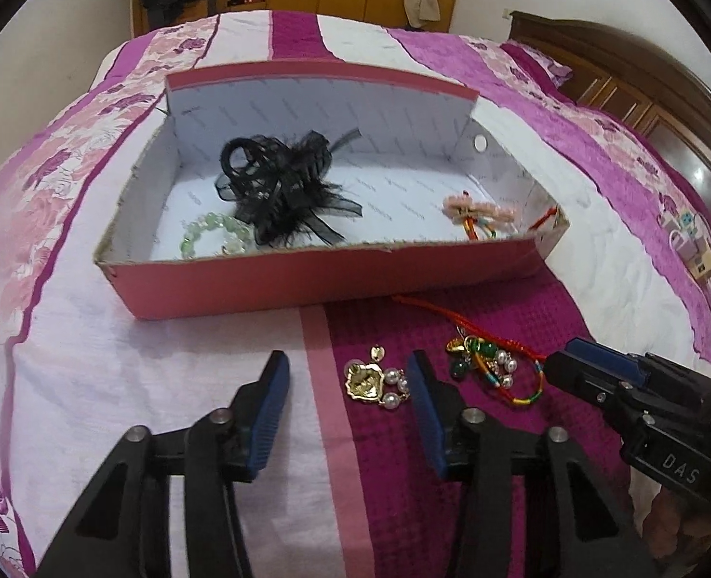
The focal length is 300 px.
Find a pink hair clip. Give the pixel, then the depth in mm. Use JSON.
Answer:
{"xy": [477, 213], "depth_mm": 209}

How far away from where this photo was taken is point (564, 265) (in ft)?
0.664

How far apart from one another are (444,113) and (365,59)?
0.606m

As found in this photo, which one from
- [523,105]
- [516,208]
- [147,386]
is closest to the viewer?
[147,386]

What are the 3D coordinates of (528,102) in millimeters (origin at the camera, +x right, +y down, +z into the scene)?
(537, -569, 660)

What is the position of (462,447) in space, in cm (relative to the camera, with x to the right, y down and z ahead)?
(3.1, 4.4, 7.1)

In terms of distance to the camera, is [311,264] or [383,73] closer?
[311,264]

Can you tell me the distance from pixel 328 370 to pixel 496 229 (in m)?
0.167

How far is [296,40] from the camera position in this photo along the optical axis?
705mm

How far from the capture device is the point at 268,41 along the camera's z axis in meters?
0.671

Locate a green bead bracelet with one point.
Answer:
(210, 232)

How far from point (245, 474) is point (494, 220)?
0.230 metres

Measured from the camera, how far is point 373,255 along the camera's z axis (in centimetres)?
12.2

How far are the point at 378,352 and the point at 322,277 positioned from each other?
0.045m

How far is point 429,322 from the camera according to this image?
0.154m

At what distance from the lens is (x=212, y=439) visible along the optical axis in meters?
0.065

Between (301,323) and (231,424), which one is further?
(301,323)

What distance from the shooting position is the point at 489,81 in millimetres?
778

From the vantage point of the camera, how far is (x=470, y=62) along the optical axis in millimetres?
838

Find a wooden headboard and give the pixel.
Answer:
(639, 75)

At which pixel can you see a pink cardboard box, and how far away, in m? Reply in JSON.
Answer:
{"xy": [273, 287], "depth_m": 0.128}
